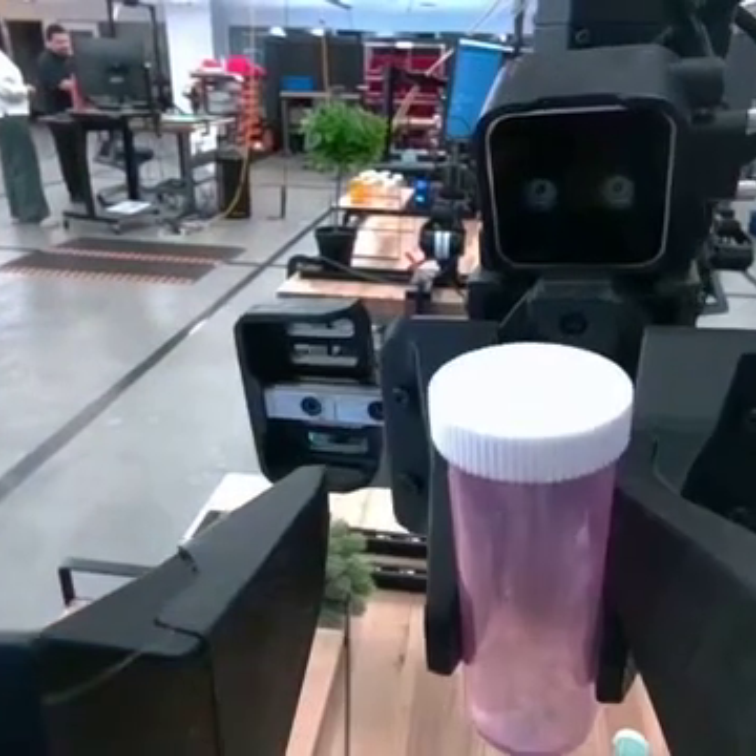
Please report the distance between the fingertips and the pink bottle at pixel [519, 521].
14mm

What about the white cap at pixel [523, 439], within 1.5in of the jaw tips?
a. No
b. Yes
b

